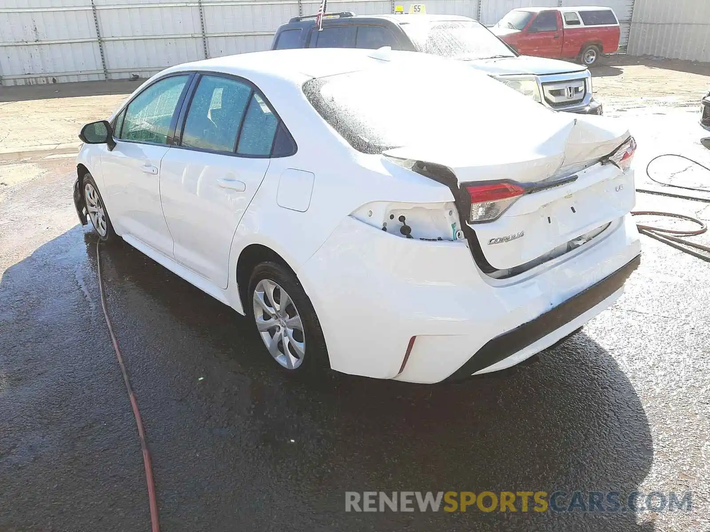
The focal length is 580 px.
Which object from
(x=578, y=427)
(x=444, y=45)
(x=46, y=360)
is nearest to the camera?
(x=578, y=427)

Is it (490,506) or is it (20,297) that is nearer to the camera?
(490,506)

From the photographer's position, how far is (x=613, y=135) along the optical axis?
2.76 m

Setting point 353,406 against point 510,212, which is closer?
point 510,212

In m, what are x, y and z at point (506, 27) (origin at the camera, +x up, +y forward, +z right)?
(7.18, 17.42, 4.56)

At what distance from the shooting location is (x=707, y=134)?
9.11 m

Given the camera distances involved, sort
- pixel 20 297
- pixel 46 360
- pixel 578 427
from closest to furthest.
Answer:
pixel 578 427 → pixel 46 360 → pixel 20 297

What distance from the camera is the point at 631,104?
12484mm

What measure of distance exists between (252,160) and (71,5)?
19.2 metres

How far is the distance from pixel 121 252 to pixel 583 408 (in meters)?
3.93

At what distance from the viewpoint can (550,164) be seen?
8.01 ft

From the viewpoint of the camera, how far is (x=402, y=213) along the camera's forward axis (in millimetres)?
2338

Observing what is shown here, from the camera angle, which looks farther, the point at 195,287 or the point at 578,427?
the point at 195,287

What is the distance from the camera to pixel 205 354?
3453mm

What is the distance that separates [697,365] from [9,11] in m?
21.2

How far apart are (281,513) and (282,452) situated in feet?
1.17

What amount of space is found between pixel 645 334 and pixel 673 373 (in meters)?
0.42

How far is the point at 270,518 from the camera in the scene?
2.29 m

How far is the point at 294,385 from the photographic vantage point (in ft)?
10.2

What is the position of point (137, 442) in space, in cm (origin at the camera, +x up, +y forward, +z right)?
(-83, 273, -103)

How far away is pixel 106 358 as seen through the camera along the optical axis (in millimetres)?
3428

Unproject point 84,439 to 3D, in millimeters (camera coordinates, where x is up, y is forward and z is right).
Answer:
(-829, 2768, -1293)

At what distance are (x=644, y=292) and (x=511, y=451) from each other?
201cm
